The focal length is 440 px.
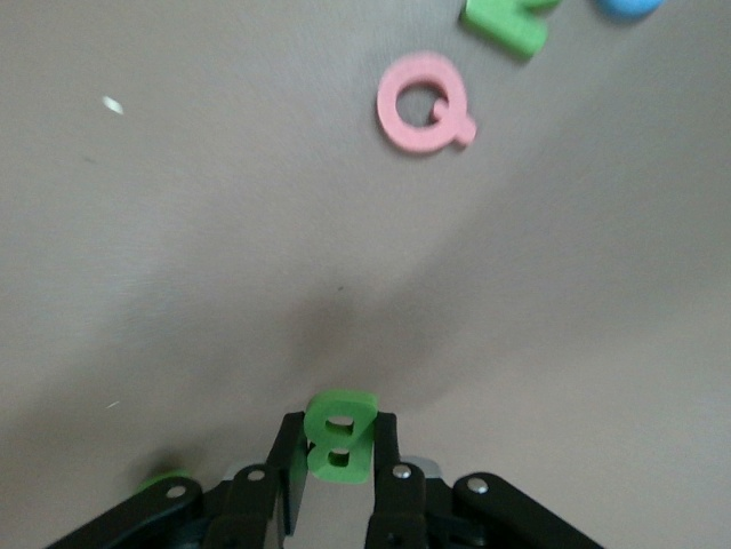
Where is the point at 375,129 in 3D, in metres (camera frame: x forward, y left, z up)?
(0.163, -0.003, 0.054)

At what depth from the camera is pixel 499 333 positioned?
0.180 metres

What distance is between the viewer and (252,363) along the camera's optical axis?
17.7 cm

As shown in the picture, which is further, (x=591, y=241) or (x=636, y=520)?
(x=636, y=520)

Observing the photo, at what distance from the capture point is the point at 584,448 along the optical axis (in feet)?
0.629

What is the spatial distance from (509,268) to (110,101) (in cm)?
16.1

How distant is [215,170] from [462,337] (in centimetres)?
11.5

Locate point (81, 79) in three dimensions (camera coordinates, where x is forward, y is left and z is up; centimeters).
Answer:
(15.4, 10.1, 6.9)

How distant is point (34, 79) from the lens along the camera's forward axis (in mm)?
154

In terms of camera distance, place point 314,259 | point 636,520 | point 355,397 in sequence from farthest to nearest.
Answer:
point 636,520, point 314,259, point 355,397

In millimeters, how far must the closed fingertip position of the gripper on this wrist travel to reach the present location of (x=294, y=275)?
63

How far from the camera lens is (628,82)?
16.5 centimetres

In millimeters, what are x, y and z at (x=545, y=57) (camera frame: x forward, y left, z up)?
(162, -65, 80)

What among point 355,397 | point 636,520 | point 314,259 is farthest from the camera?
point 636,520

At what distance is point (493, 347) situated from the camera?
181mm

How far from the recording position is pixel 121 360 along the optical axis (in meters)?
0.173

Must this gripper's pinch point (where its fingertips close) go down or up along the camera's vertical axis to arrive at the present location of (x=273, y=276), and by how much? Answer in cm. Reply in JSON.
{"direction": "up", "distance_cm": 6.0}

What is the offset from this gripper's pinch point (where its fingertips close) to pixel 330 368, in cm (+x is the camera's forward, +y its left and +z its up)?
(1.5, 0.4, 2.2)

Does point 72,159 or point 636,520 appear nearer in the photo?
point 72,159

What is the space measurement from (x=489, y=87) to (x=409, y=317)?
0.092 meters

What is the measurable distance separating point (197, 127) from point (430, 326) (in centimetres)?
11.6

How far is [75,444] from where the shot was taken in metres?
0.179

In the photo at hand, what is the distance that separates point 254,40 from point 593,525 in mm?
247

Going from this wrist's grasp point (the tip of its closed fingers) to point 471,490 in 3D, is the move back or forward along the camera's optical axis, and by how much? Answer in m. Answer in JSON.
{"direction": "back", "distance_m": 0.058}

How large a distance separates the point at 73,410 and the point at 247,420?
6.9 centimetres

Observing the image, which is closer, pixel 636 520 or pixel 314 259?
pixel 314 259

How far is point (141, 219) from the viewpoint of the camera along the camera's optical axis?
164mm
